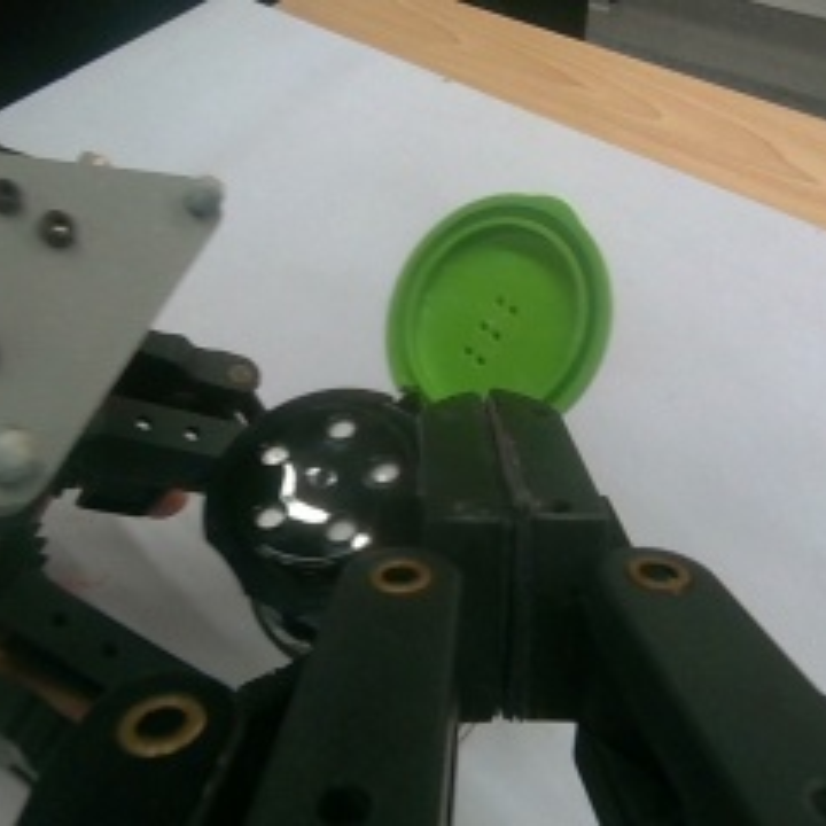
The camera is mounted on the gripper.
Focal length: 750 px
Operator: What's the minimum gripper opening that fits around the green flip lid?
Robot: 0.037m
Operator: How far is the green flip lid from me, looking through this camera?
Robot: 0.124m
